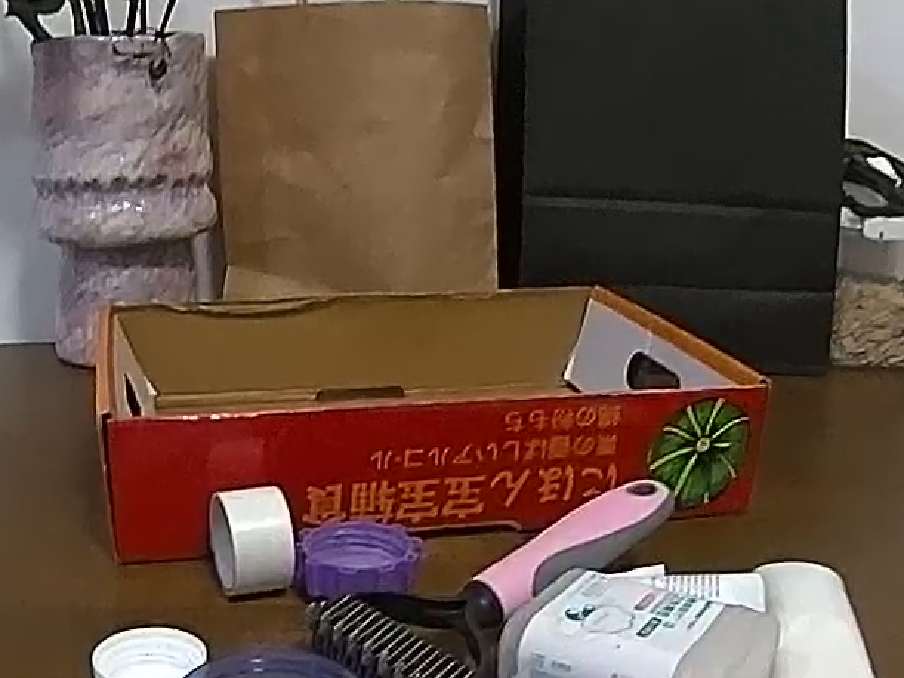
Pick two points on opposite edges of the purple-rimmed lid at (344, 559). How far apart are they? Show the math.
Physical span: about 4.9 cm
Opposite edges: (299, 559), (417, 559)
Span in the image = 417 - 299 = 118 px
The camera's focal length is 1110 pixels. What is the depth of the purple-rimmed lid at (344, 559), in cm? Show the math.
Depth = focal length * physical span / span in the image = 1110 * 4.9 / 118 = 46.1 cm
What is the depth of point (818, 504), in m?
0.56
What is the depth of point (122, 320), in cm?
68.1
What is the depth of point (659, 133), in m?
0.74
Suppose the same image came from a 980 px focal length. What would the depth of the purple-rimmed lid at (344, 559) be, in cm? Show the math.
Depth = focal length * physical span / span in the image = 980 * 4.9 / 118 = 40.7 cm
